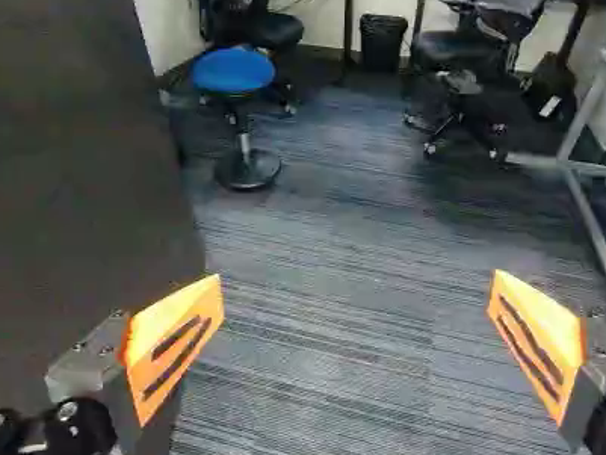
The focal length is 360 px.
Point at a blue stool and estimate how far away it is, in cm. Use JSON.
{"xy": [228, 74], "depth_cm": 138.6}
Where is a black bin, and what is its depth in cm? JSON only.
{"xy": [384, 32], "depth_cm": 276.9}
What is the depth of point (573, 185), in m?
1.74
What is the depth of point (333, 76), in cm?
286.4
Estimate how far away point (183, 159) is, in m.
1.87
